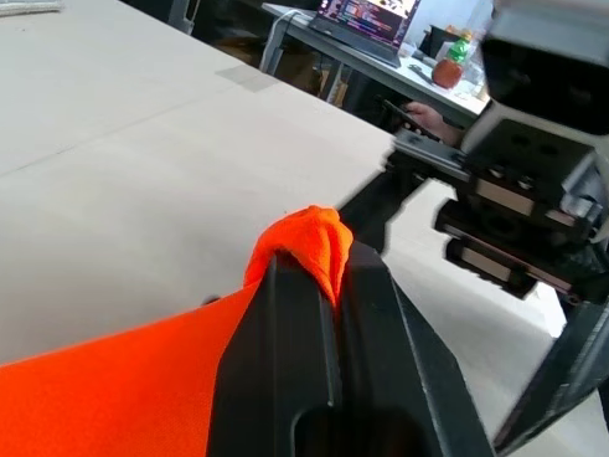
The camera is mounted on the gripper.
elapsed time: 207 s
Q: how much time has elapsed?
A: 207 s have elapsed.
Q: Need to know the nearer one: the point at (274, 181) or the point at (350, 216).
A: point at (350, 216)
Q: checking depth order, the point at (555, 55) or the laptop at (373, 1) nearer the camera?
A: point at (555, 55)
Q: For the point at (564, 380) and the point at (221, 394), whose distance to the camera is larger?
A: point at (564, 380)
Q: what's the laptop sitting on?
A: The laptop is on a desk in the background.
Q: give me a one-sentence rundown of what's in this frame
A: A black gripper pinches a bright orange cloth over a pale tabletop, with another piece of robotic hardware on the right and a laptop on a desk in the background.
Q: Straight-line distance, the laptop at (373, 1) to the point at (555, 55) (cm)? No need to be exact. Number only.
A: 161
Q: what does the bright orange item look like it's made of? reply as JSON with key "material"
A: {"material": "fabric"}
